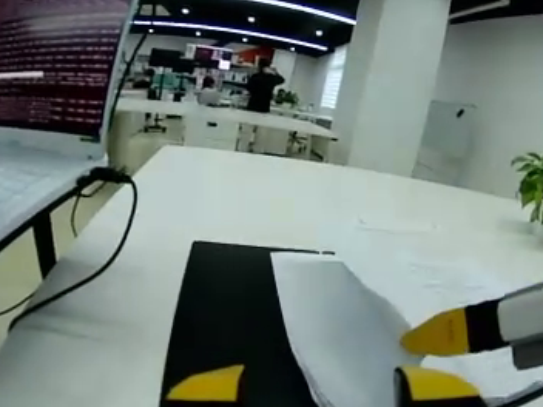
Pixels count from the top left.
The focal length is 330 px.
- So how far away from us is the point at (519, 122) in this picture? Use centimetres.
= 235.3
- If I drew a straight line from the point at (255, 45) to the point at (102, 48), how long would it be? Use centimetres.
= 686.4
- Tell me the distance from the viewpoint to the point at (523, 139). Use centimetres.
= 229.3
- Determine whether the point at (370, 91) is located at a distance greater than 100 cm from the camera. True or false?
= True.
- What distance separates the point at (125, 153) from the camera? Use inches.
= 129.5
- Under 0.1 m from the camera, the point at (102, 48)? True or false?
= False.
